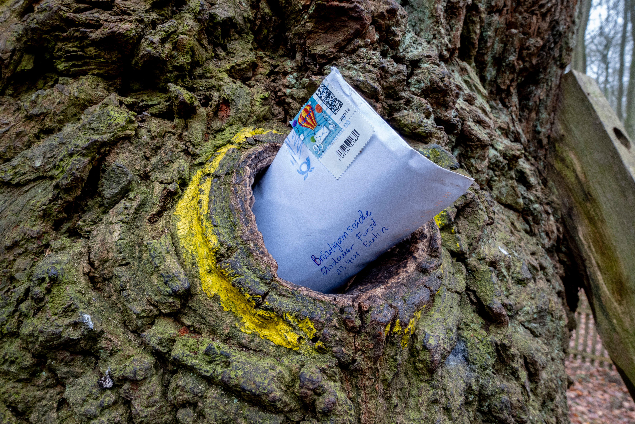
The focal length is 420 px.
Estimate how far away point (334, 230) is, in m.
0.329
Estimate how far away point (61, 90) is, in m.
0.406
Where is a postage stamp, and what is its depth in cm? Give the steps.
Position in the image: (330, 130)
Opposite edges: (317, 87), (343, 173)
Apparent size = sqrt((343 - 317)**2 + (173 - 87)**2) = 90 px
Physical size ~ 6.8 cm
Depth = focal length * physical size / apparent size = 420 * 6.8 / 90 = 31.7 cm
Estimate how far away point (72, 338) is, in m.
0.297
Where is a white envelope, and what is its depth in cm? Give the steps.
Position in the image: (350, 201)
Opposite edges: (268, 248), (416, 151)
Apparent size = sqrt((416 - 268)**2 + (248 - 151)**2) = 177 px
Physical size ~ 14.0 cm
Depth = focal length * physical size / apparent size = 420 * 14.0 / 177 = 33.2 cm
